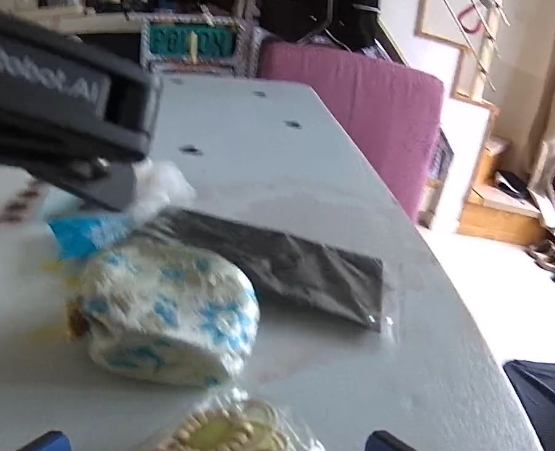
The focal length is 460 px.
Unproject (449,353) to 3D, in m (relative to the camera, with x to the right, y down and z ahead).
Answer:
(0.106, 0.073, 0.257)

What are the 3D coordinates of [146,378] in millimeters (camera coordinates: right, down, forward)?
(-60, 69, 195)

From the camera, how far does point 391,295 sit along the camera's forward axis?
303mm

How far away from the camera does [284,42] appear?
1.668 metres

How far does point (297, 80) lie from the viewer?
1.678 metres

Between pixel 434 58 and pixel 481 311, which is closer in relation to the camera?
pixel 481 311

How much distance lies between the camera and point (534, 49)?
7.261ft

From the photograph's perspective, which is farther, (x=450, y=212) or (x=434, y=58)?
(x=450, y=212)

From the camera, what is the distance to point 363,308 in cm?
27.7

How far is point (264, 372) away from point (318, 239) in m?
0.153

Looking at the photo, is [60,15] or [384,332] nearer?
[384,332]

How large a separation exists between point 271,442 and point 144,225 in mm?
208

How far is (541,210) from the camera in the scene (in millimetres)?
2239

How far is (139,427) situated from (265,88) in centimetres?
78.2

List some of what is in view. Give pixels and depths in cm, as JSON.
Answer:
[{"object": "pouch", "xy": [169, 319], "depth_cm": 19.3}]

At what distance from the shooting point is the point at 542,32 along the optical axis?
216.1 cm

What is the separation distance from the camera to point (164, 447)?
0.137 m

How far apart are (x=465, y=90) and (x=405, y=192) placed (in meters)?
0.588
